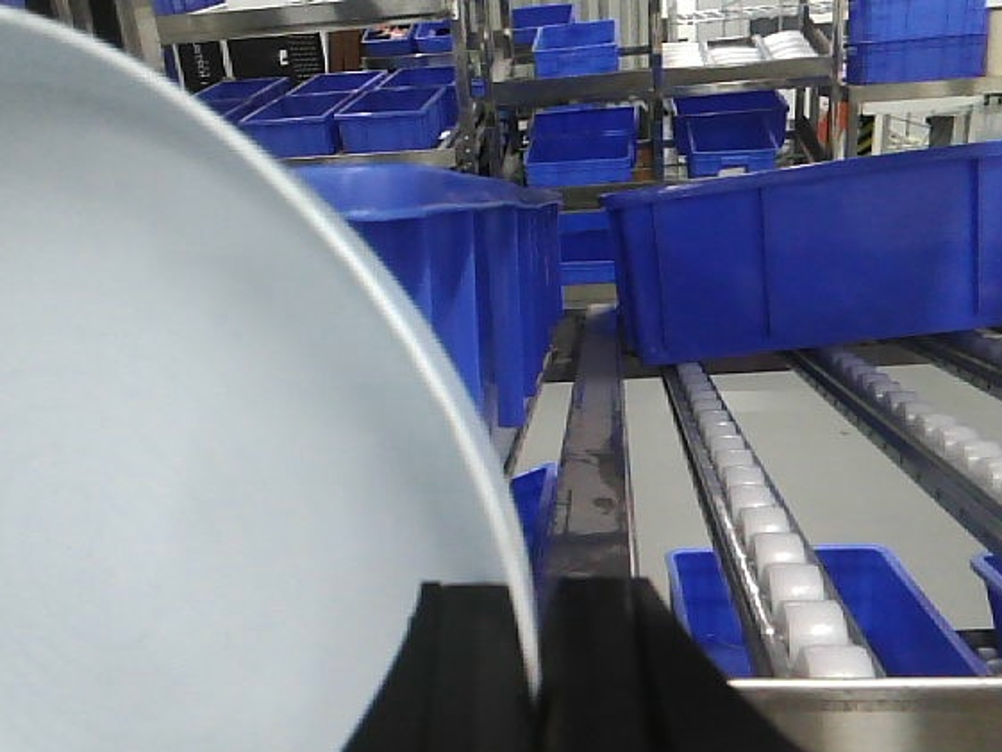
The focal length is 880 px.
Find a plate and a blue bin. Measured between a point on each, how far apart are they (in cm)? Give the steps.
Plate: pixel (225, 456), depth ≈ 13.7 cm
Blue bin: pixel (935, 240), depth ≈ 81.4 cm
Gap in the image plane ≈ 44.8 cm
Depth gap = 81.4 − 13.7 = 67.7 cm
Total distance = √(gap in the image plane² + depth gap²) = √(44.8² + 67.7²) = 81.2 cm
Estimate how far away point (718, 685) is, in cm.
8.5
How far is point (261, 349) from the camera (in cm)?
12.8
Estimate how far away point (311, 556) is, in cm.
13.7
